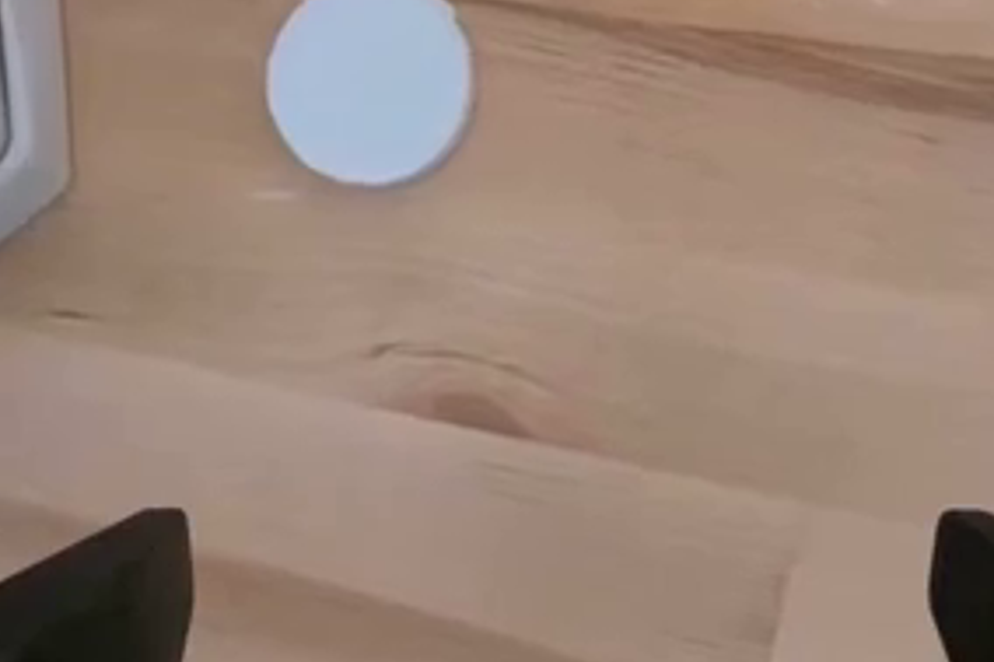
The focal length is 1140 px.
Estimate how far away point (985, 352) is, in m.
0.233
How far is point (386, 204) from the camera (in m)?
0.253
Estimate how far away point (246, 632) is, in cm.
26.2
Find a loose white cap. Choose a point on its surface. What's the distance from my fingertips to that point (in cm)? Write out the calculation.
Where the fingertips would meet: at (579, 552), depth ≈ 10.9 cm
Loose white cap: at (369, 78), depth ≈ 24.9 cm
Ahead = object depth - fingertip depth = 24.9 - 10.9 = 14.0 cm
Right of the fingertips ≈ -3.2 cm
Down from the fingertips ≈ -7.9 cm
Distance = sqrt(ahead^2 + right^2 + down^2) = sqrt(14.0^2 + (-3.2)^2 + (-7.9)^2) = 16.4 cm
